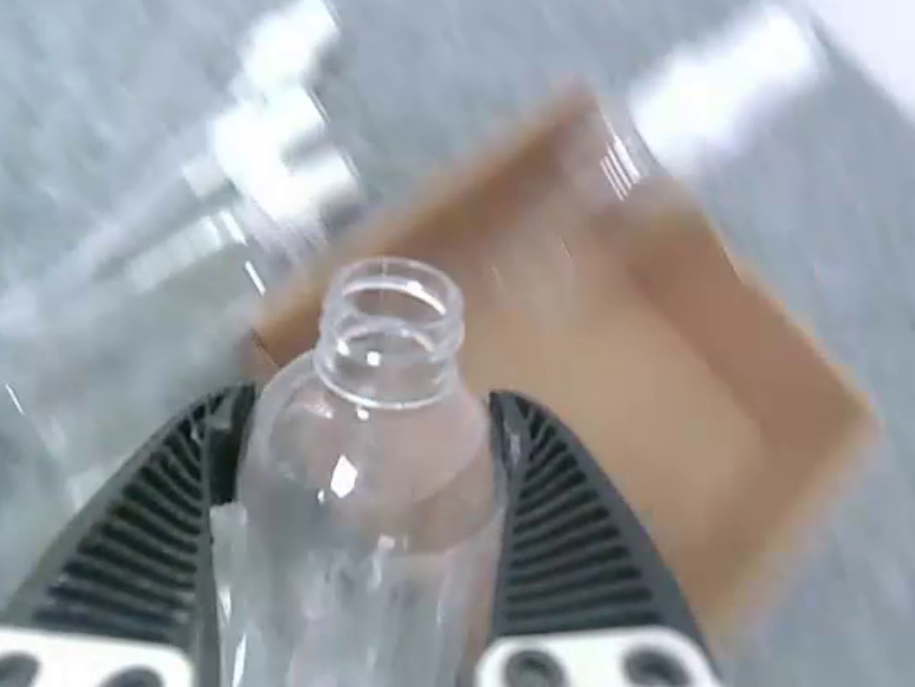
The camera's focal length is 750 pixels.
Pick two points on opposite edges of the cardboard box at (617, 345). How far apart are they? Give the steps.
Actual span: about 18.0 cm
Edge pixels: (391, 215), (838, 473)
Span in the image = sqrt((838 - 391)^2 + (473 - 215)^2) = 516 px
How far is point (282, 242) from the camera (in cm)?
29.4
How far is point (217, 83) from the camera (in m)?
0.32
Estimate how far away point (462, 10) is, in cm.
37.1
